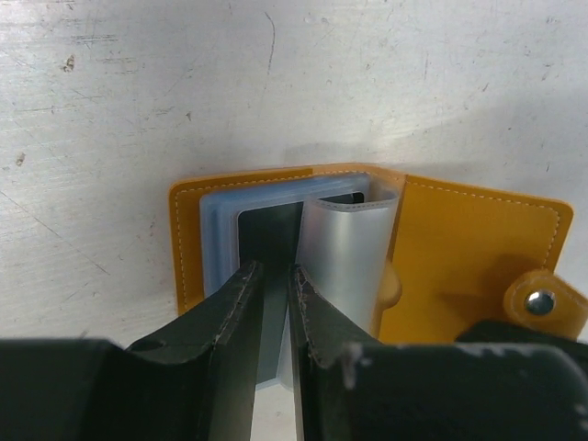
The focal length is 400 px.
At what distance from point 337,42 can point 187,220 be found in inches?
3.41

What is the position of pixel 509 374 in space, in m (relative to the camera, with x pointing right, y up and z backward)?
(0.017, -0.012, -0.031)

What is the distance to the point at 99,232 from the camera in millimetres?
142

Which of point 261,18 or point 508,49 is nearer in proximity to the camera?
point 261,18

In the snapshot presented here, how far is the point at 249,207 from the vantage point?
0.14 metres

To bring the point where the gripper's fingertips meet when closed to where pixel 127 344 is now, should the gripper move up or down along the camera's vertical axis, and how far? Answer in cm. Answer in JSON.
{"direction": "down", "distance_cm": 3.3}

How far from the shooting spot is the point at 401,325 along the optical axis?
181 mm

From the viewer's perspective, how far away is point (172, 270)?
0.520 ft

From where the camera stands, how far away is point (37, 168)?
12.6 centimetres

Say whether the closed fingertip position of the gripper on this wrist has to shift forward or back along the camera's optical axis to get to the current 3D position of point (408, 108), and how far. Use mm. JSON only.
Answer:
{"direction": "forward", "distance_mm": 22}

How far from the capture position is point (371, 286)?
0.530 feet

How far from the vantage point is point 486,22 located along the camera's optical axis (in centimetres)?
16.9

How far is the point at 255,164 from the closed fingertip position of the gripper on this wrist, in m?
0.04

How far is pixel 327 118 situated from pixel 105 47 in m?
0.08

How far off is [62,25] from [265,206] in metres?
0.08

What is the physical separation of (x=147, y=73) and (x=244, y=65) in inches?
1.29

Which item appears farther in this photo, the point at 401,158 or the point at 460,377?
the point at 401,158

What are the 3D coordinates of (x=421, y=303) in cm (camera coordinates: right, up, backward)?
(5.5, -3.6, -17.3)

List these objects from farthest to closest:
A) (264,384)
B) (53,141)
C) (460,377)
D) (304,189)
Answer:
(264,384) → (304,189) → (53,141) → (460,377)

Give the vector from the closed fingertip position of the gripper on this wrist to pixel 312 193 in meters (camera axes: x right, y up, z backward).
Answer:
(0.014, 0.029, -0.003)

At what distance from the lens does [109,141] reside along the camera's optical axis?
0.13m

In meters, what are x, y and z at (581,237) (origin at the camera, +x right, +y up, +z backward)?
(0.187, -0.011, -0.259)

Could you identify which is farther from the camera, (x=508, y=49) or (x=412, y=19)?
(x=508, y=49)

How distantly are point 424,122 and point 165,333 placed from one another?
145 millimetres

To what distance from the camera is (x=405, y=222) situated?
16.8 cm

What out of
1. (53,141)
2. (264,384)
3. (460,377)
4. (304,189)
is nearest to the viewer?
(460,377)

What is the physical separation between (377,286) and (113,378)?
139mm
